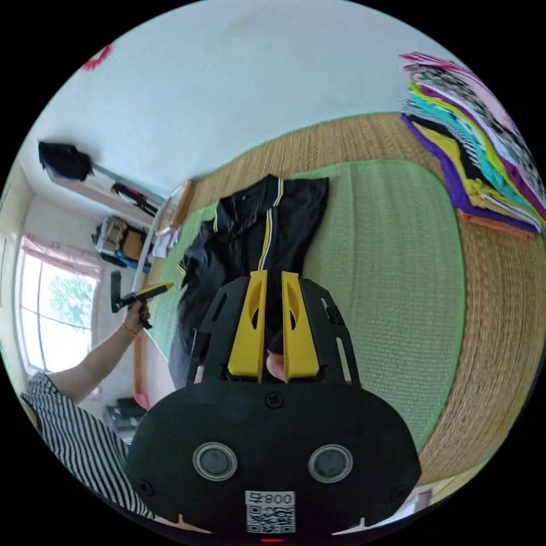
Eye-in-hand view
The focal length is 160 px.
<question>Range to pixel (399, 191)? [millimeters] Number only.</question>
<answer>271</answer>
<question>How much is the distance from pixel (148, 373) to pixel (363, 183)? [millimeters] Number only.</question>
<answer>4290</answer>
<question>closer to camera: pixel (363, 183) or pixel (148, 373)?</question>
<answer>pixel (363, 183)</answer>
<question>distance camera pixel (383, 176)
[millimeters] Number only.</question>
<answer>298</answer>
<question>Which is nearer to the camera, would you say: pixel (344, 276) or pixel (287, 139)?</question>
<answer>pixel (344, 276)</answer>
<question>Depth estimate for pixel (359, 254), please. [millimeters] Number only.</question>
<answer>302</answer>
